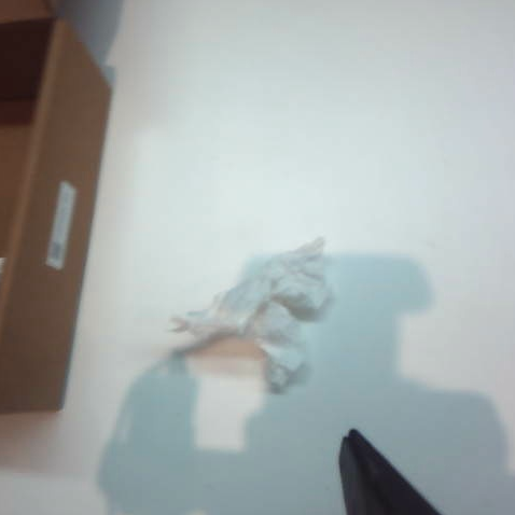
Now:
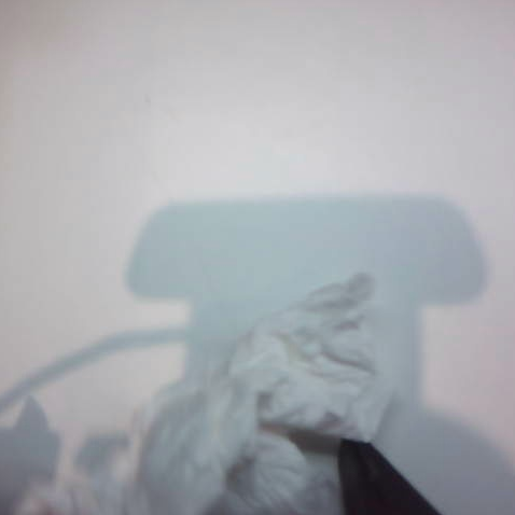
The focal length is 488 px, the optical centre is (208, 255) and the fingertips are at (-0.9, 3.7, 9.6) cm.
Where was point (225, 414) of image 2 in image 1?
[258, 284]
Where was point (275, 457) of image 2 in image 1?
[276, 311]
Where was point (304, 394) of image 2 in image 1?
[290, 284]
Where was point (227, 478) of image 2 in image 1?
[257, 311]
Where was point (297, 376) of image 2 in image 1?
[288, 279]
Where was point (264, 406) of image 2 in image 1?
[274, 287]
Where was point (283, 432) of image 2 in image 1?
[280, 302]
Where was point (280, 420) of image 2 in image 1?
[280, 294]
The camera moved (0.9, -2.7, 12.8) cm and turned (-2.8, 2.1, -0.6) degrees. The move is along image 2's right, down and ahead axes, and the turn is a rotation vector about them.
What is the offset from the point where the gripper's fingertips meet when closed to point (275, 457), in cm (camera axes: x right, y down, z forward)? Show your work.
Same point in image 1: (276, 311)
Lens distortion: small
Without the rotation = (276, 311) rotated by (2.8, -2.1, 0.6) degrees = (257, 287)
Shift in y = 287 − 457 = -170 px
Pixels from centre = 287 − 255 = 32 px
Depth = (focal length × move down − pixels from centre × move ahead) / shift = (488 × (-2.7) − 32 × 12.8) / (-170) = (-1317.6 − 409.6) / (-170) = -1727.2 / (-170) = 10.2 cm
Right of the camera = (x − centre x) × depth / focal length = (275 − 208) × 10.2 / 488 = 1.4 cm
Down from the camera = (y − centre y) × depth / focal length = (457 − 255) × 10.2 / 488 = 4.2 cm
Offset = (right, down, depth) − fingertips = (1.4, 4.2, 10.2) − (-0.9, 3.7, 9.6) = (2.3, 0.5, 0.6) cm
Is that point where the fingertips would close? maybe
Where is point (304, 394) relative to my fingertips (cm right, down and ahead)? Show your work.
Same point in image 1: (290, 284)
Lens distortion: small
Without the rotation = (290, 284) rotated by (2.8, -2.1, 0.6) degrees = (271, 261)
Shift in y = 261 − 394 = -133 px
Pixels from centre = 261 − 255 = 6 px
Depth = (focal length × move down − pixels from centre × move ahead) / shift = (488 × (-2.7) − 6 × 12.8) / (-133) = (-1317.6 − 76.8) / (-133) = -1394.4 / (-133) = 10.5 cm
Right of the camera = (x − centre x) × depth / focal length = (304 − 208) × 10.5 / 488 = 2.1 cm
Down from the camera = (y − centre y) × depth / focal length = (394 − 255) × 10.5 / 488 = 3.0 cm
Offset = (right, down, depth) − fingertips = (2.1, 3.0, 10.5) − (-0.9, 3.7, 9.6) = (3.0, -0.7, 0.9) cm
Is that point where the fingertips would close? maybe
